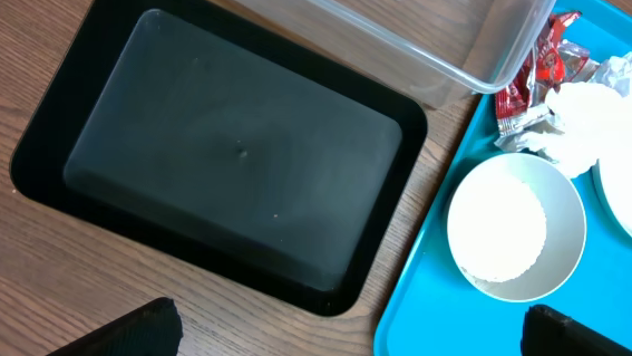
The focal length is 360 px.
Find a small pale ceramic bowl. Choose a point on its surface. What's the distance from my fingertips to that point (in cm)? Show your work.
Where the fingertips would meet: pixel (349, 318), depth: about 9.5 cm
Small pale ceramic bowl: pixel (525, 166), depth: about 31.1 cm
Forward = object depth - fingertip depth = 31.1 - 9.5 = 21.6 cm
Right of the fingertips: about 15.0 cm
Down from the fingertips: about -5.4 cm
Distance = sqrt(forward^2 + right^2 + down^2) = sqrt(21.6^2 + 15.0^2 + (-5.4)^2) = 26.8 cm
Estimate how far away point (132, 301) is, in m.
0.299
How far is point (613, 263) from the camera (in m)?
0.352
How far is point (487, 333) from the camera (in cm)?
33.4
